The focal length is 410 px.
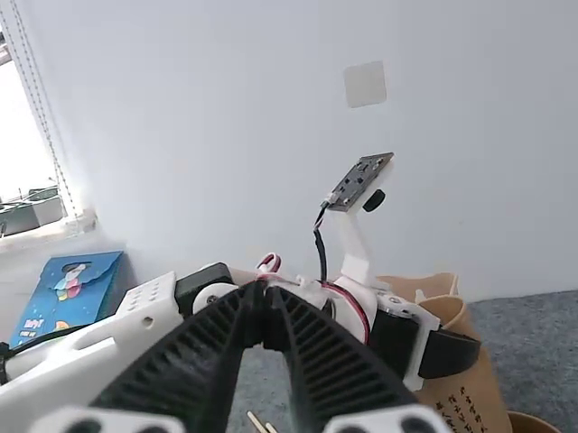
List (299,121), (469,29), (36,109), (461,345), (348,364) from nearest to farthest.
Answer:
(348,364) < (461,345) < (469,29) < (299,121) < (36,109)

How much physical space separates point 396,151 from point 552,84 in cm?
21.3

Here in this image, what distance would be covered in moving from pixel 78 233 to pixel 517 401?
75.5 cm

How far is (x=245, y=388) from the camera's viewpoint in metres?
0.559

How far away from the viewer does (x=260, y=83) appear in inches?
24.54

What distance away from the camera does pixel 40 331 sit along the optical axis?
0.729 metres

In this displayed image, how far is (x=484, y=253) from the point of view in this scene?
612mm

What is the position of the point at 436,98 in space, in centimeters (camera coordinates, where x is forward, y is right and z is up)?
(57.3, 19.5, 16.6)

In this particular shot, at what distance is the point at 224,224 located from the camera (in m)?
0.716

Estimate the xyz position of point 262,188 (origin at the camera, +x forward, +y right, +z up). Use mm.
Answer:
(678, -59, 47)

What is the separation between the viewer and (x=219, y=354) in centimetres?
9.5

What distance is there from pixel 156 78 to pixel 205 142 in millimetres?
127

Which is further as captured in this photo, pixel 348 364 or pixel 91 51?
pixel 91 51

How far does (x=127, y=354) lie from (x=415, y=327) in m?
0.143

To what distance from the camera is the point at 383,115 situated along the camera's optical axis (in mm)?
598

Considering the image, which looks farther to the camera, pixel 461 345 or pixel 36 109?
pixel 36 109

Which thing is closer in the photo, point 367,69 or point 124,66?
point 367,69

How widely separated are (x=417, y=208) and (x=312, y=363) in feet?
1.839

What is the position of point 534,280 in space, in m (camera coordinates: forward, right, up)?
(0.602, 0.348, -0.093)

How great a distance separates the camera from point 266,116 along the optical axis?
638 millimetres

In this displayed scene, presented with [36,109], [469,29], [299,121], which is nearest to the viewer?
[469,29]

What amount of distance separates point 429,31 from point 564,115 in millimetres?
210

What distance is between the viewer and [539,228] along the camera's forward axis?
1.909 ft
